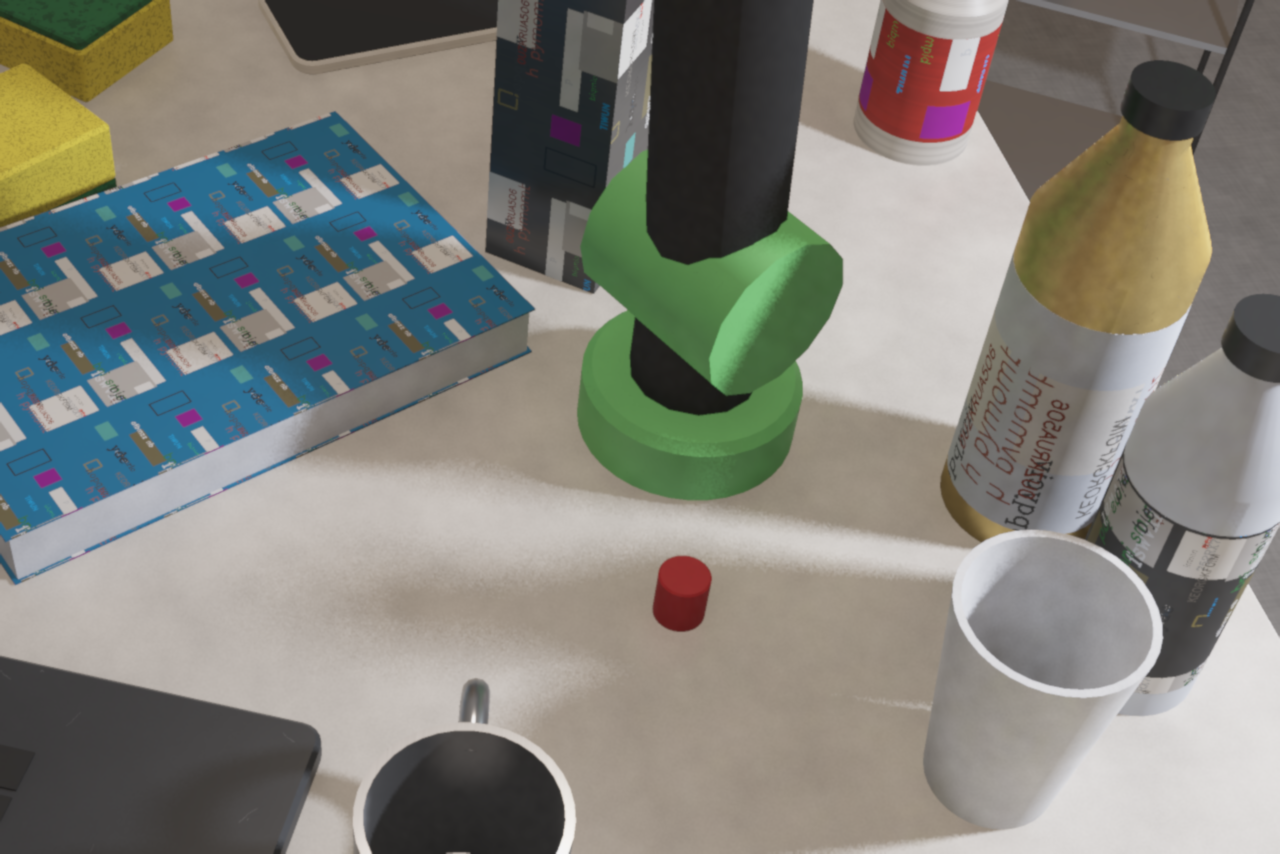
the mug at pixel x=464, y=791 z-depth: 62 centimetres.
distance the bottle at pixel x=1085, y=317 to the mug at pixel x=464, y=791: 28 centimetres.
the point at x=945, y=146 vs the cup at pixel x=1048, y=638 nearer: The cup at pixel x=1048, y=638.
